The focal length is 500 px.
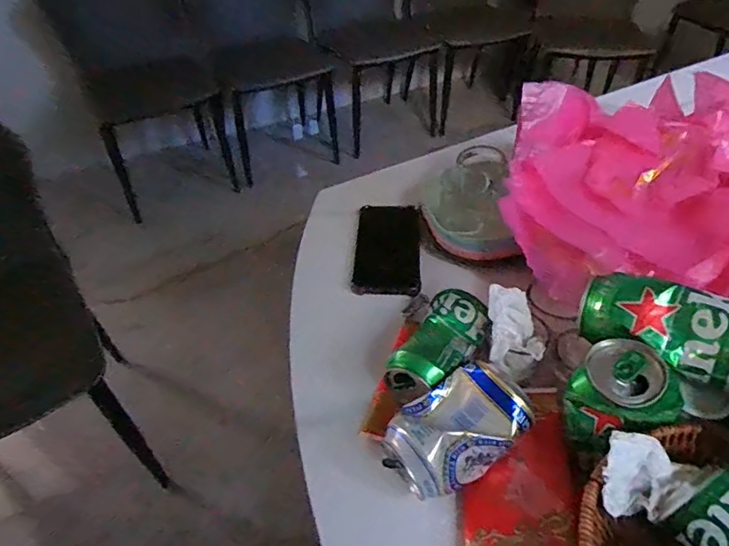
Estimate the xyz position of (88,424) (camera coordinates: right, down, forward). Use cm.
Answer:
(-71.0, 39.0, 129.1)

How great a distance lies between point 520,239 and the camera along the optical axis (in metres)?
0.476

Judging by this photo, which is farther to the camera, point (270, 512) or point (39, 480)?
point (39, 480)

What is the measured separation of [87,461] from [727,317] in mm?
1474

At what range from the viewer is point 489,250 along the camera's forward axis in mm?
548

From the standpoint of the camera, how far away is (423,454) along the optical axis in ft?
1.197

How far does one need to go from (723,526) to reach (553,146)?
0.357 metres

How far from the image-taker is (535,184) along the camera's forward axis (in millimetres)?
495

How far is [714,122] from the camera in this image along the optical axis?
0.532 metres

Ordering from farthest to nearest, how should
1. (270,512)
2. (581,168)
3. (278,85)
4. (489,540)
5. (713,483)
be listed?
(278,85), (270,512), (581,168), (489,540), (713,483)

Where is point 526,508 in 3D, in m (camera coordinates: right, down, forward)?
(0.119, 0.172, 0.367)

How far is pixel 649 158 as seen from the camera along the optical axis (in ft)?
1.642

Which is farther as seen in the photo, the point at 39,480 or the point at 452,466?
the point at 39,480

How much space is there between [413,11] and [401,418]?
2.502 meters

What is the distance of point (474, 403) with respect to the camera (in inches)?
15.37

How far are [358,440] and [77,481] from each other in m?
1.254

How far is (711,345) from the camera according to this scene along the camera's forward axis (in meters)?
0.346

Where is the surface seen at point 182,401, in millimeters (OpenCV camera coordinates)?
(-487, 345, 1346)

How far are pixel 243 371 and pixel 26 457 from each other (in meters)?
0.569

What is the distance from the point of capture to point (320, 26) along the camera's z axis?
6.711 ft

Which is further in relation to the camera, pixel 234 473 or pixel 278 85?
pixel 278 85

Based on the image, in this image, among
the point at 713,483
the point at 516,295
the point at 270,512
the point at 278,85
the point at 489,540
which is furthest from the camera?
the point at 278,85

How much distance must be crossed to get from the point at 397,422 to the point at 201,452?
104.8 centimetres
